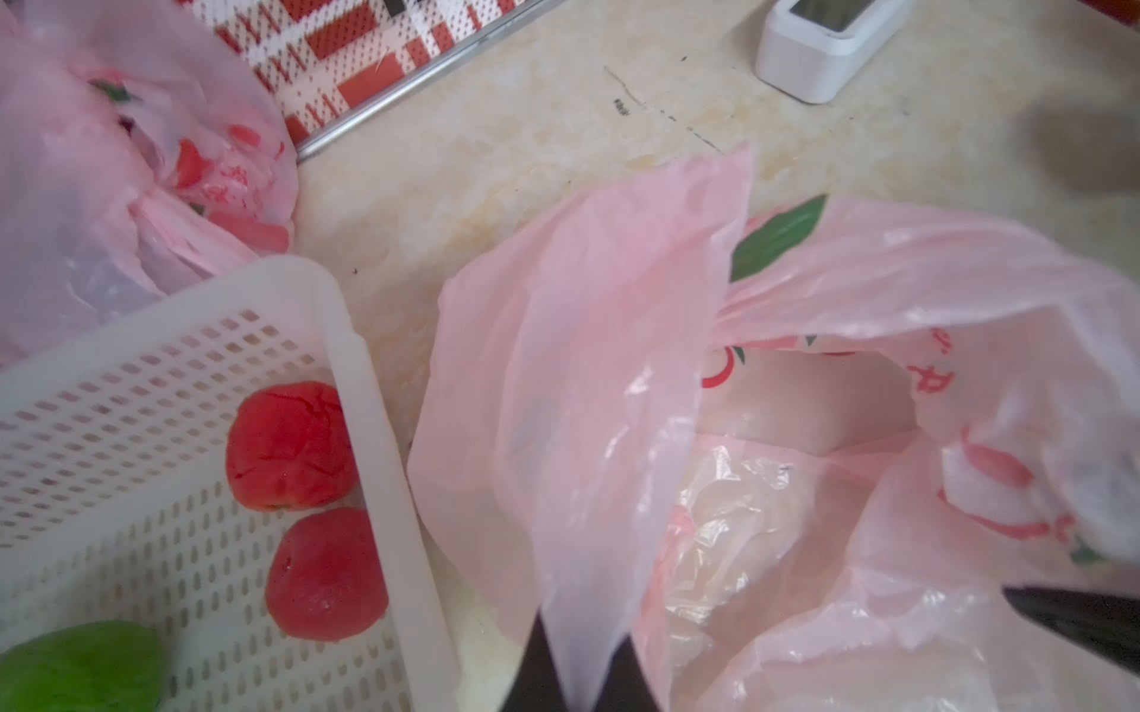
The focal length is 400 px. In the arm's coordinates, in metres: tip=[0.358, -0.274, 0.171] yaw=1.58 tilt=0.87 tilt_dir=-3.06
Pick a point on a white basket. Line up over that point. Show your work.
White basket: at (128, 535)
Going straight down, the gripper lands at: (595, 548)
Gap right in the picture ≈ -0.306 m
Gap up in the picture ≈ 0.009 m
Picture right, in the arm's axes = (cos(yaw), sin(yaw)) = (cos(1.58), sin(1.58)) = (-0.009, 1.000)
Picture up, in the arm's axes = (-sin(yaw), cos(yaw)) = (-1.000, -0.009)
Move = gap right · picture right + gap up · picture up = -0.306 · (-0.009, 1.000) + 0.009 · (-1.000, -0.009) = (-0.006, -0.306) m
New position = tip + move = (0.358, -0.274) + (-0.006, -0.306) = (0.352, -0.580) m
Distance to move = √((-0.006)² + (-0.306)²) = 0.306 m
Lined up to begin with (within 0.02 m)? 0.306 ≥ 0.02, so no
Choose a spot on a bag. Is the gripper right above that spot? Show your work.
Bag: at (801, 547)
Going straight down, the gripper lands at: (595, 548)
Gap right in the picture ≈ 0.114 m
Gap up in the picture ≈ 0.001 m
Picture right, in the arm's axes = (cos(yaw), sin(yaw)) = (cos(1.58), sin(1.58)) = (-0.009, 1.000)
Picture up, in the arm's axes = (-sin(yaw), cos(yaw)) = (-1.000, -0.009)
Move = gap right · picture right + gap up · picture up = 0.114 · (-0.009, 1.000) + 0.001 · (-1.000, -0.009) = (-0.002, 0.114) m
New position = tip + move = (0.358, -0.274) + (-0.002, 0.114) = (0.356, -0.160) m
Distance to move = √((-0.002)² + 0.114²) = 0.114 m
Lined up (within 0.02 m)? 0.114 ≥ 0.02, so no
